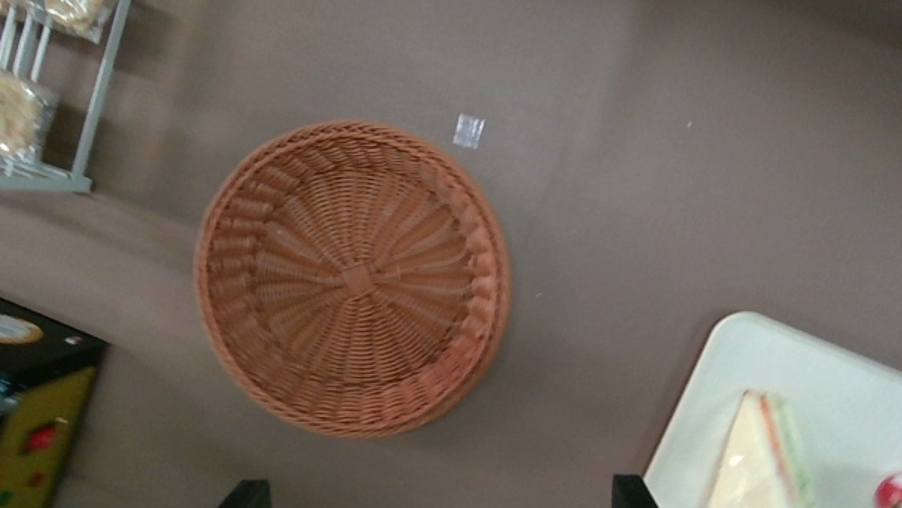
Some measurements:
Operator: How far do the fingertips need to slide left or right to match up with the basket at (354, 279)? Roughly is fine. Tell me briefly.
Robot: Around 4in to the left.
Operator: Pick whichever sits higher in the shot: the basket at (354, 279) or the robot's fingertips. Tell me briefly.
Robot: In the shot, the basket at (354, 279) appears higher than the robot's fingertips.
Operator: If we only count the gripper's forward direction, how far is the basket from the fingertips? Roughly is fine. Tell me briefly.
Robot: Roughly 16in ahead of the tips.
